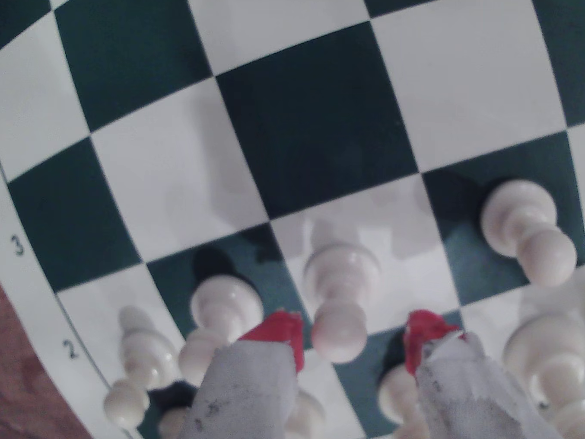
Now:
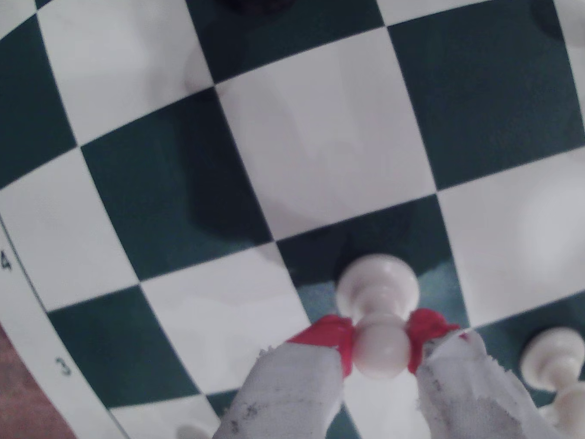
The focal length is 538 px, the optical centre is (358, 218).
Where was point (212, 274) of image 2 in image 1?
[155, 116]
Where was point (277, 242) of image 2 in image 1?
[215, 76]
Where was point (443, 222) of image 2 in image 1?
[377, 49]
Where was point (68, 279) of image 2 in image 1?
[28, 142]
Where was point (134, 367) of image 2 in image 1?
[80, 235]
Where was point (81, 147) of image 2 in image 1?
[53, 11]
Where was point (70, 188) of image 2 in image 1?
[39, 50]
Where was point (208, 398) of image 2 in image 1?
[149, 266]
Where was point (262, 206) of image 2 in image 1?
[203, 41]
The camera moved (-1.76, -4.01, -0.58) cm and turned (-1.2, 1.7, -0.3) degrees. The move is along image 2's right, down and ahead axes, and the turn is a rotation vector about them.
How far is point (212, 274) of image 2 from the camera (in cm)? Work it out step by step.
Match in image 1: (155, 116)
Lens distortion: too large to triangulate
Estimated depth ≈ 12.1 cm
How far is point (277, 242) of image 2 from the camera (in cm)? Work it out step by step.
Match in image 1: (215, 76)
Lens distortion: too large to triangulate
Estimated depth ≈ 11.8 cm
